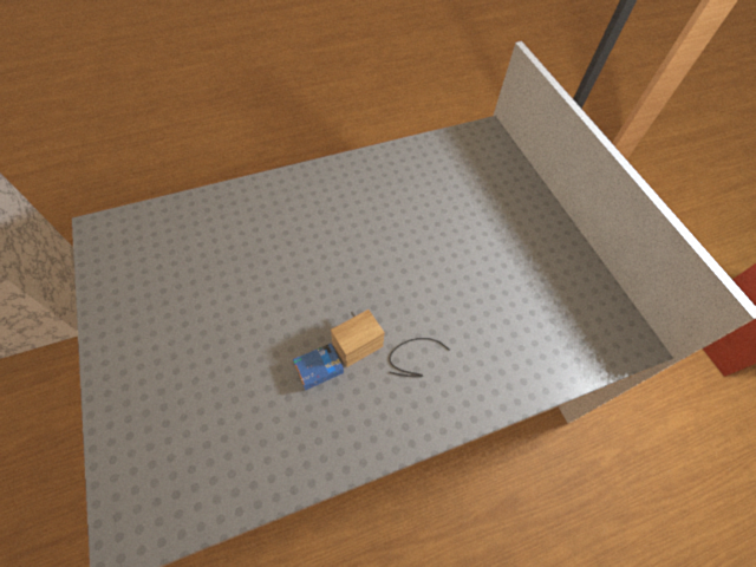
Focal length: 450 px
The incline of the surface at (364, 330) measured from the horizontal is 0°.
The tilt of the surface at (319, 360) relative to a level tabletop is 0°.
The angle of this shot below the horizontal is 60°.
